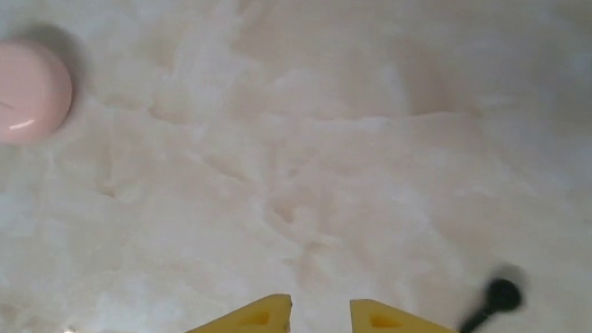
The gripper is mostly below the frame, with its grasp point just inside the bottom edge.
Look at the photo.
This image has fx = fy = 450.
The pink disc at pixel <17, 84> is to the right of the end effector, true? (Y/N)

N

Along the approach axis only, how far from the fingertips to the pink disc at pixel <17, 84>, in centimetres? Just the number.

12.6

